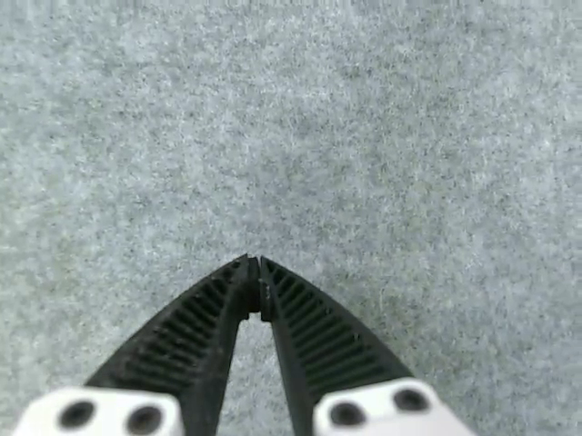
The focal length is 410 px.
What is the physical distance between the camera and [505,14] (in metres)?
0.181

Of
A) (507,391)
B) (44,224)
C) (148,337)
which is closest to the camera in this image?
(148,337)

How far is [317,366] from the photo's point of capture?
0.293 ft

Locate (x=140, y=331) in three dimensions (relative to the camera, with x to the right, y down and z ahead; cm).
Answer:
(-3.4, 2.8, 9.7)

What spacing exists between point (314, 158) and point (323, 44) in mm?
47

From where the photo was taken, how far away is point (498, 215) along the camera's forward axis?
176 mm

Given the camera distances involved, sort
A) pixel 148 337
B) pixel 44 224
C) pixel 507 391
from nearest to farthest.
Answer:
1. pixel 148 337
2. pixel 44 224
3. pixel 507 391

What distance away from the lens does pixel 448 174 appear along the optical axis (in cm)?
17.4

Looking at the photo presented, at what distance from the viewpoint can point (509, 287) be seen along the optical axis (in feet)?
0.573

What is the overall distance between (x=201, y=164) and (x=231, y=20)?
6.0cm

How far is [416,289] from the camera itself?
0.558ft

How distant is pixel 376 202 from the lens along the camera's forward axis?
17.0cm

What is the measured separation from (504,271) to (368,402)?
12.6cm

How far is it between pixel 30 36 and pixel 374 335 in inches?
6.34

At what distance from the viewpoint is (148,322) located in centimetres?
10.0

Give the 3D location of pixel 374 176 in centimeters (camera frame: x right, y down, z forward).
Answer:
(3.7, -1.5, 17.1)

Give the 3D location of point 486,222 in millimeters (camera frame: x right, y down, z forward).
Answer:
(85, 4, 175)

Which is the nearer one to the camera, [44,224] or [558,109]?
[44,224]

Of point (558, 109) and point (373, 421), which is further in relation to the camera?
point (558, 109)

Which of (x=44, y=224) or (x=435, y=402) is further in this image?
(x=44, y=224)

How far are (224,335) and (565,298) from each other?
0.505 feet

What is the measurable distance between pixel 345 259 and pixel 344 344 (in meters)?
0.074

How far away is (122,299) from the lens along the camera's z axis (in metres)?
0.154
